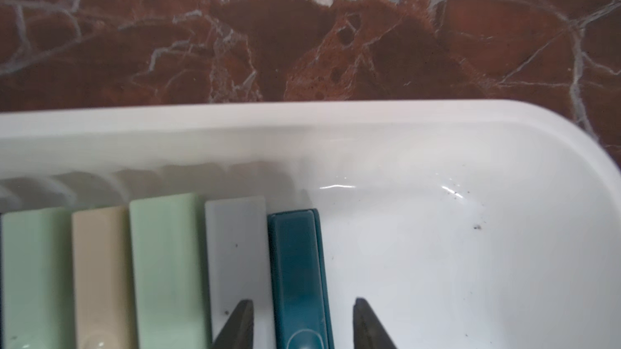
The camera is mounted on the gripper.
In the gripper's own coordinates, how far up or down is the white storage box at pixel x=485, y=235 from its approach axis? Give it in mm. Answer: 24 mm down
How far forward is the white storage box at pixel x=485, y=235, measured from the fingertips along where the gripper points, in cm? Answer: 6.3 cm
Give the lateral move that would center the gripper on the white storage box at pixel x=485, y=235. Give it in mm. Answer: 107 mm right
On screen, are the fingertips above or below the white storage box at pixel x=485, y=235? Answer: below
